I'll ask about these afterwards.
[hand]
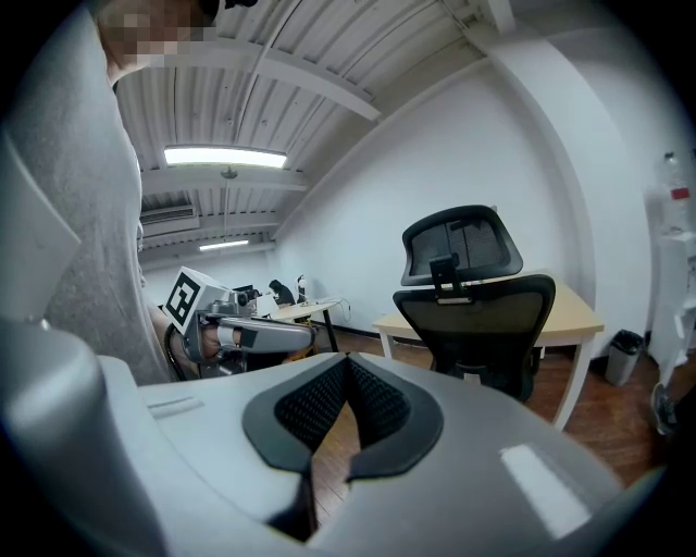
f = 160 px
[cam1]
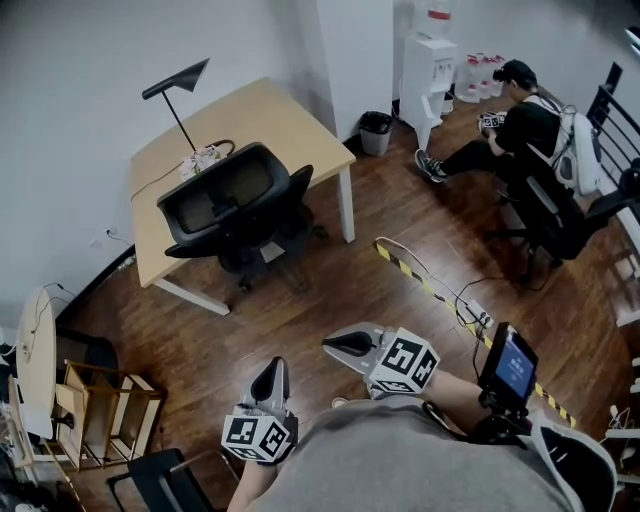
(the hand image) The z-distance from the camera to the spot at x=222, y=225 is 2.89 m.
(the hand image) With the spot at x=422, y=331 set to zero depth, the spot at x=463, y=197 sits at 0.55 m.
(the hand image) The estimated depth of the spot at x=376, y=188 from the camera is 1.75 m.
